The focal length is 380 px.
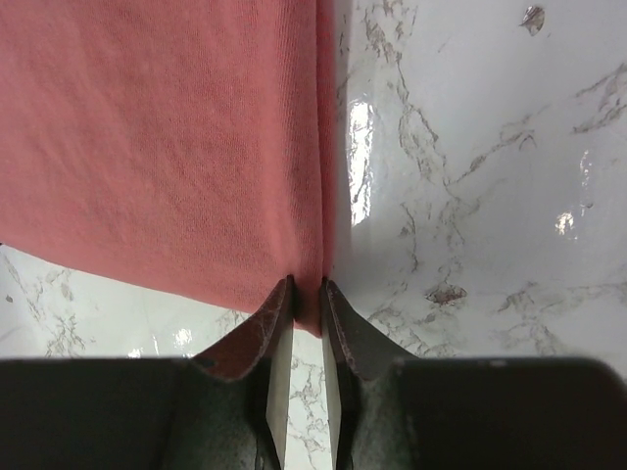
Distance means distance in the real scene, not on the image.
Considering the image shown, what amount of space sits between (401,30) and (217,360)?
101mm

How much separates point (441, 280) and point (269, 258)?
6.4 centimetres

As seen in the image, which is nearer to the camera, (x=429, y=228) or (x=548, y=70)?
(x=548, y=70)

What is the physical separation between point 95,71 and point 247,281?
0.103m

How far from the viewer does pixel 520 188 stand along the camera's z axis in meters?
0.109

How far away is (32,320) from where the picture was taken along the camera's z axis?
0.975 ft

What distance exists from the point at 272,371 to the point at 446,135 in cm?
8.4

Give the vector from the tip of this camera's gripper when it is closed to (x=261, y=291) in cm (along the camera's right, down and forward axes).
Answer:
(-1.9, 0.2, 1.0)

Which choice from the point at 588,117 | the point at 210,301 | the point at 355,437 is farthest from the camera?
the point at 210,301

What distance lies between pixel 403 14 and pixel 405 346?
111 mm

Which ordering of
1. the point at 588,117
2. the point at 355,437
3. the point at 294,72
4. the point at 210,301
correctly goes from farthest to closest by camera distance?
1. the point at 210,301
2. the point at 294,72
3. the point at 588,117
4. the point at 355,437

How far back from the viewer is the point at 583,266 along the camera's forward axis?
108mm

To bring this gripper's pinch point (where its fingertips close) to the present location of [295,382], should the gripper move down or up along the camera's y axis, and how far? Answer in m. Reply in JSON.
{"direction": "down", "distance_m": 0.048}

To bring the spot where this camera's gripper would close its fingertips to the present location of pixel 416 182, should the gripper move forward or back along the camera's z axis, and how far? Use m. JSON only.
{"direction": "back", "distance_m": 0.027}

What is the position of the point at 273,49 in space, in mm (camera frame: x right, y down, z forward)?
(-12, -57, 116)

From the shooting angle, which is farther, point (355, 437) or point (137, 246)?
point (137, 246)

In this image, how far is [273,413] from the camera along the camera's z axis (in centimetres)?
7.4

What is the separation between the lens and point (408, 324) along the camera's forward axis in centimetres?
14.1

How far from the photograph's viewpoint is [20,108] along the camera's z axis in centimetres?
17.6

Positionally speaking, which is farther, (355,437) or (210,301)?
(210,301)

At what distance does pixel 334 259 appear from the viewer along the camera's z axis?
0.146 meters

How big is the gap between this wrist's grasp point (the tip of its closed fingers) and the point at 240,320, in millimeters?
51

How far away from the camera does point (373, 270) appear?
14.0 cm

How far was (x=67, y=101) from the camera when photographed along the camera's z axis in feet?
0.534

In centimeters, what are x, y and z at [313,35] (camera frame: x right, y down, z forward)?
(0.0, -6.0, 11.5)

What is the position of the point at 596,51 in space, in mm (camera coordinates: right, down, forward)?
(69, -44, 91)

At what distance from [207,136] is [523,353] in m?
0.134
